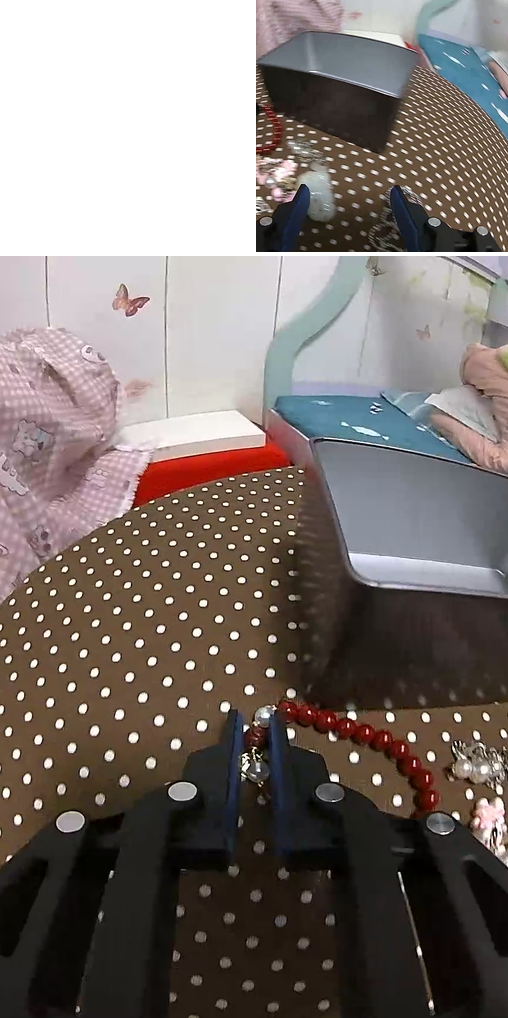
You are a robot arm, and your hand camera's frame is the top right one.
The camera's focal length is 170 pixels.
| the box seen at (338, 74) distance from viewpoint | 12.0 cm |
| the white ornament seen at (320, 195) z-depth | 11.9 cm |
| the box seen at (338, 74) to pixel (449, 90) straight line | 19.9 cm |
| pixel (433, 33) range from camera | 128.2 cm |
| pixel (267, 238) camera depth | 5.0 cm |
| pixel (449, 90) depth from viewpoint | 26.0 cm |
